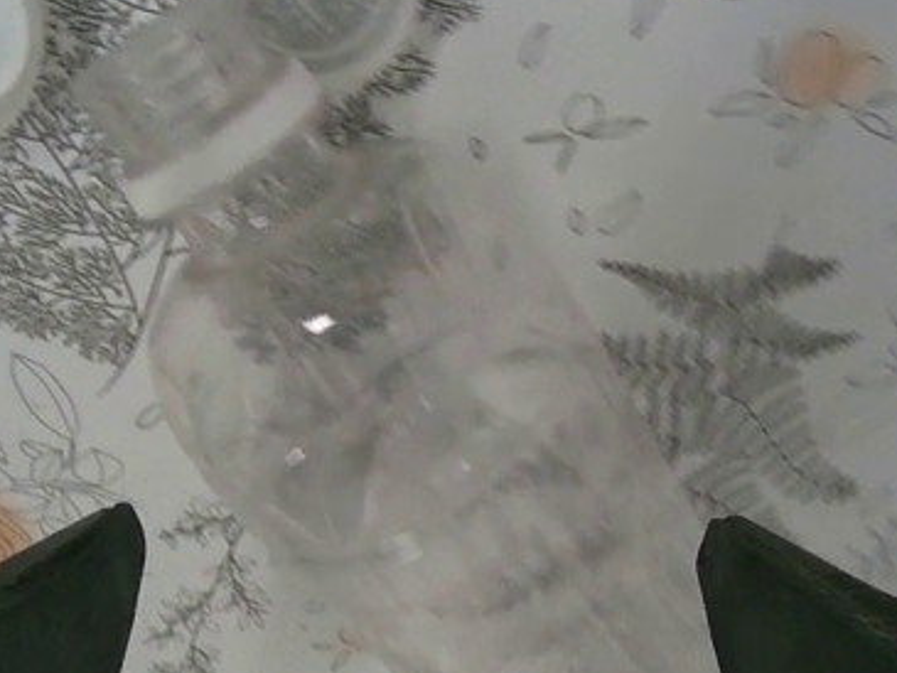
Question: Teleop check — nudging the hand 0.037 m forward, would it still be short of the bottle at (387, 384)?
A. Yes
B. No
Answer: A.

